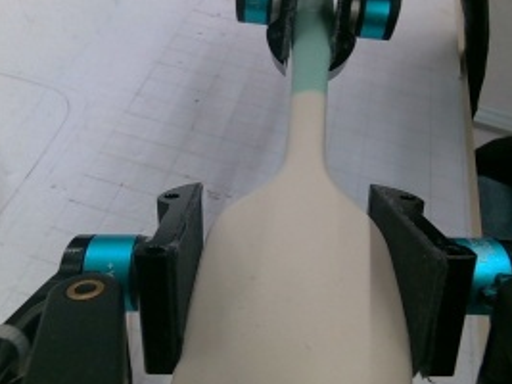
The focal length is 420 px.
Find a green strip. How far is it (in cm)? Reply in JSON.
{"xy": [311, 50], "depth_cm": 15.6}
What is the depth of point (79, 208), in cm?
24.2
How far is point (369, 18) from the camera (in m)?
0.16
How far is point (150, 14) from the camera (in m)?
0.36
